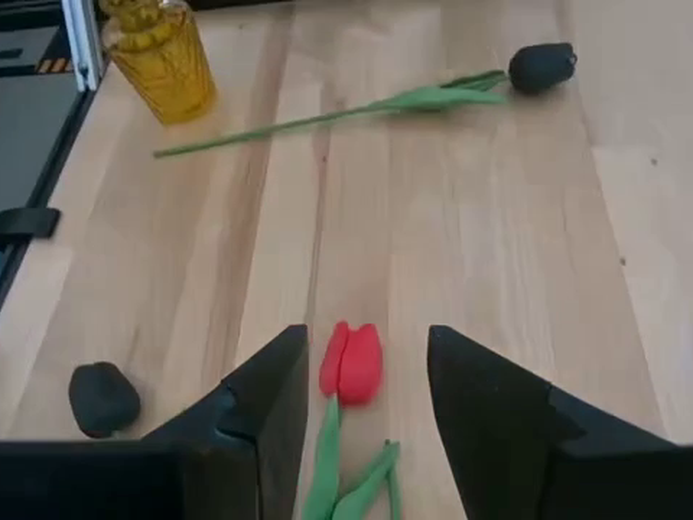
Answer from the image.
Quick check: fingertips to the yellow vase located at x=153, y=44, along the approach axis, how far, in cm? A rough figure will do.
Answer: Along where the gripper points, the separation between its tips and the yellow vase located at x=153, y=44 is 29 cm.
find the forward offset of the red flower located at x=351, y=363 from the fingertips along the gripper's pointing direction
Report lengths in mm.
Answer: Ignoring sideways offset, the red flower located at x=351, y=363 is ahead of the fingertips along the approach axis by 119 mm.
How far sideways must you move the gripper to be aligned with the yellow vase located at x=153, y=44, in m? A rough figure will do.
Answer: Seen from the wrist camera, the yellow vase located at x=153, y=44 is offset from the fingertips by 0.14 m left.
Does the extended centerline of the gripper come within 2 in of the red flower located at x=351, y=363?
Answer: No.
